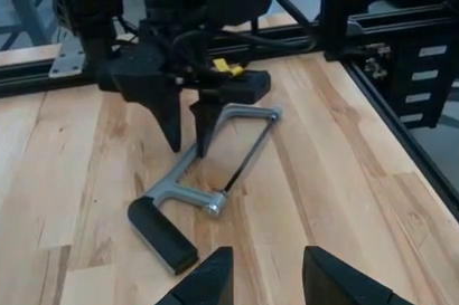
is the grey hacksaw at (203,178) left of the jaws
Yes
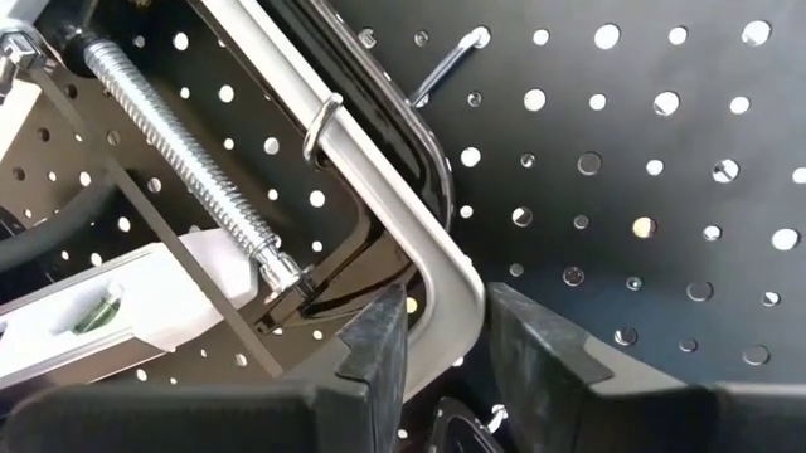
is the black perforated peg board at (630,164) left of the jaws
No
